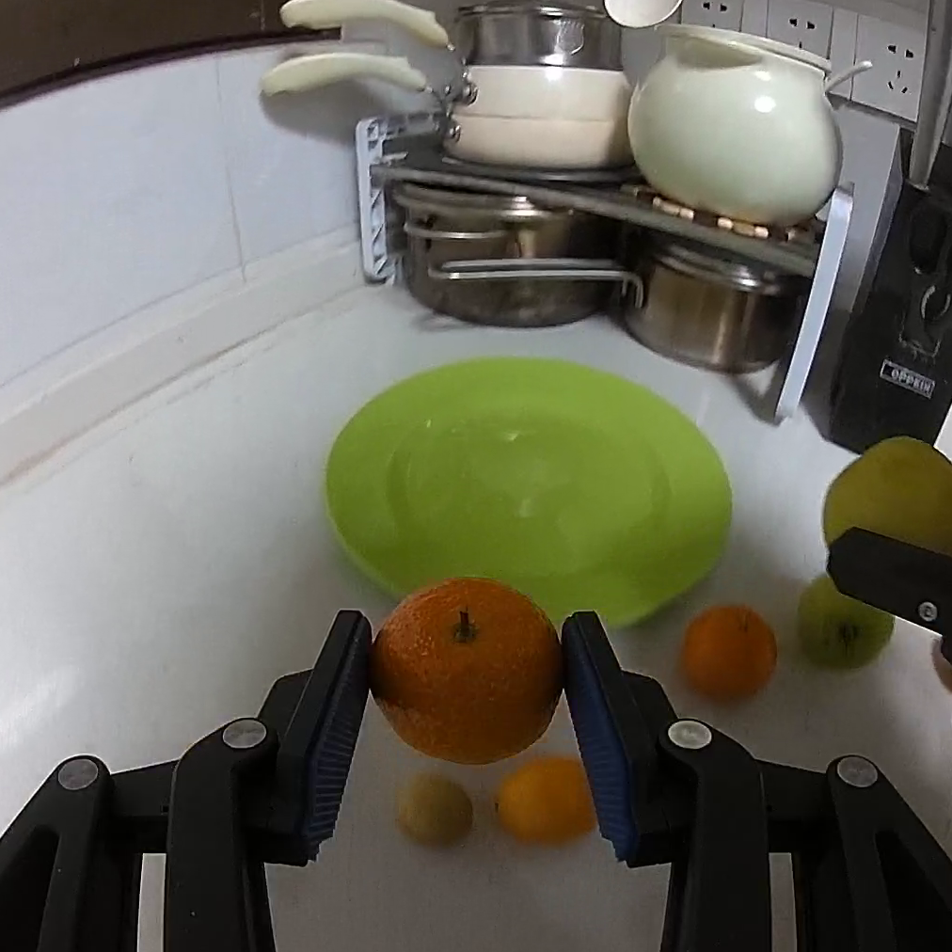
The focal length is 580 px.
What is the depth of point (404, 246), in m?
0.53
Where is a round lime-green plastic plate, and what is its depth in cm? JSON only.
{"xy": [553, 479], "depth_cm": 32.3}
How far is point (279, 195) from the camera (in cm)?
43.7
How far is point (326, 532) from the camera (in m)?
0.30
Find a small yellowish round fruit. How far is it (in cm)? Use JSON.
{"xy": [433, 810], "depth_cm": 17.1}
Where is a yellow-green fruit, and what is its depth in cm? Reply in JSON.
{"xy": [846, 631], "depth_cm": 20.6}
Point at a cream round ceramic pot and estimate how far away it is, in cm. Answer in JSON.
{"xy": [731, 118], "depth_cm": 27.1}
